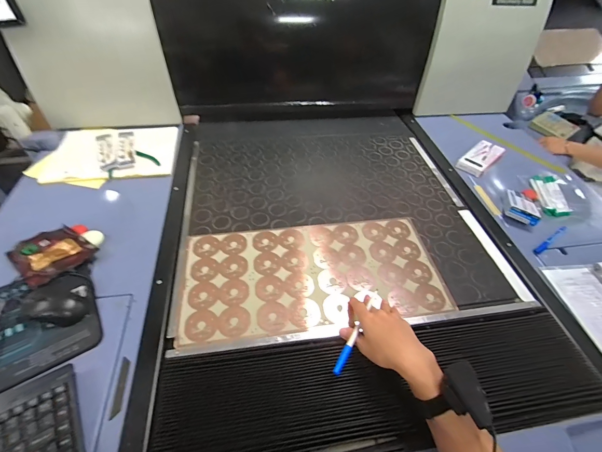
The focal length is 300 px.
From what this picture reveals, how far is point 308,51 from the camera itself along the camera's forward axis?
1671 millimetres

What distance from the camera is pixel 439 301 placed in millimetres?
591

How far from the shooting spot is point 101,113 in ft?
2.981

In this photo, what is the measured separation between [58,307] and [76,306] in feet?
0.082

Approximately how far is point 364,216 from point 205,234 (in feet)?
1.213

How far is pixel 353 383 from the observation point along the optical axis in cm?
48.5

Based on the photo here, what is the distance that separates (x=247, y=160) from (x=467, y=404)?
0.731 meters

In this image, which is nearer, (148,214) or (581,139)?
(148,214)

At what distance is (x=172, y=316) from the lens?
0.545 meters

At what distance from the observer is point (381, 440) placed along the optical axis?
44.1cm

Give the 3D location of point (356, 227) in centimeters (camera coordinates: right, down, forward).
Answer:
(13.0, 0.4, 70.5)

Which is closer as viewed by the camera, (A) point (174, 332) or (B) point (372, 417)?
(B) point (372, 417)

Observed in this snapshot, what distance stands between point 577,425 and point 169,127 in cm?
115.3

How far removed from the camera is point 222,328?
1.755 ft

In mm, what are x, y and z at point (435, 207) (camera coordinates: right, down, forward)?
(341, -48, 767)

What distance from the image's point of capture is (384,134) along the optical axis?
38.63 inches

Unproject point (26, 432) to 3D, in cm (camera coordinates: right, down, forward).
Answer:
(-36.3, 27.3, 40.1)

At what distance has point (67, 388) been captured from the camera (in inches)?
17.25

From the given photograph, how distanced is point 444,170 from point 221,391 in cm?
78.6

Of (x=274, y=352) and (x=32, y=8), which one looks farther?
(x=32, y=8)

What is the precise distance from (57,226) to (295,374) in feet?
2.039

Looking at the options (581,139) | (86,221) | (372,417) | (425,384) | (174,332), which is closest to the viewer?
(425,384)

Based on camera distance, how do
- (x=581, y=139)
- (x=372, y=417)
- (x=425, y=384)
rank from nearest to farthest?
(x=425, y=384)
(x=372, y=417)
(x=581, y=139)
